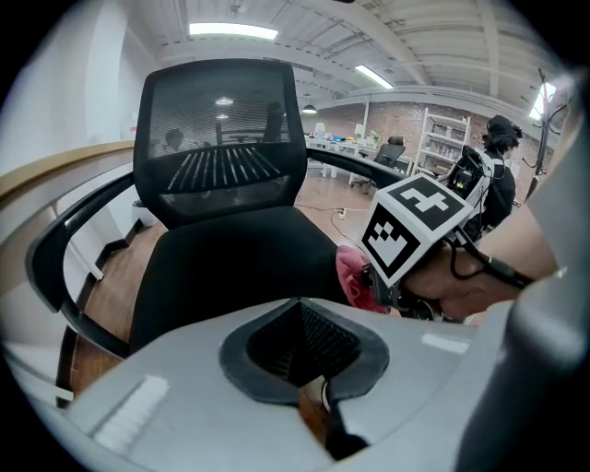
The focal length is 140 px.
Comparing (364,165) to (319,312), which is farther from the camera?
(364,165)

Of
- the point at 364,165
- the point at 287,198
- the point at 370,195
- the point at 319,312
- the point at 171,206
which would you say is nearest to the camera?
the point at 319,312

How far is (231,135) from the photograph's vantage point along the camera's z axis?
0.316m

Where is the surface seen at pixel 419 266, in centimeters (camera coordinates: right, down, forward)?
(10.8, 3.1, 9.6)

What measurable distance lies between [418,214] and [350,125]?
5.747m

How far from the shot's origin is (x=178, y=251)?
11.70 inches

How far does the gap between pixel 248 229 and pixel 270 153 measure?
0.228m

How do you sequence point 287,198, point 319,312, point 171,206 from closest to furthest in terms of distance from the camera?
1. point 319,312
2. point 171,206
3. point 287,198

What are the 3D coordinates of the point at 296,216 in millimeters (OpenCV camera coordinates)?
(1, -53, 458)

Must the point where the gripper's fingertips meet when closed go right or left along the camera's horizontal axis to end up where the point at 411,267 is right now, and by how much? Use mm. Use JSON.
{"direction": "right", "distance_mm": 81}

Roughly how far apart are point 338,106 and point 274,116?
592.5 cm

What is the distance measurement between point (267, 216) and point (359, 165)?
0.309 m

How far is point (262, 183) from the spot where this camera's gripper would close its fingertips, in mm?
375

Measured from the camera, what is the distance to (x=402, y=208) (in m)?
0.091

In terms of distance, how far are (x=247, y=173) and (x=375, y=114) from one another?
211.65 inches

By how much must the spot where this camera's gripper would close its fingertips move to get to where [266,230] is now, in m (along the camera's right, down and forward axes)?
(-0.090, -0.056, 0.276)

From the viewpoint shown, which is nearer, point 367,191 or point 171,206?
point 171,206

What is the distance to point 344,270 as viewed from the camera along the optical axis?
26.2cm

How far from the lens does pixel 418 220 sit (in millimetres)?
81

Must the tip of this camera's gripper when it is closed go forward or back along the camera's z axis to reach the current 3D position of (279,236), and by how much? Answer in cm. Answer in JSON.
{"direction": "forward", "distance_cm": 26.2}

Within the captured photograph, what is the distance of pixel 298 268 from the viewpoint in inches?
11.49

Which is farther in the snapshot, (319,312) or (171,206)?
(171,206)

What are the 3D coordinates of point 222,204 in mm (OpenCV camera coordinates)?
(-230, -87, 402)

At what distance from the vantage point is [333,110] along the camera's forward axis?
4215 millimetres

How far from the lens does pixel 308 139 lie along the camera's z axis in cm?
235.4

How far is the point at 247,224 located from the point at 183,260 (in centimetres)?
20.0

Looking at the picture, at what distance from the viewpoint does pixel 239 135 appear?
323 mm
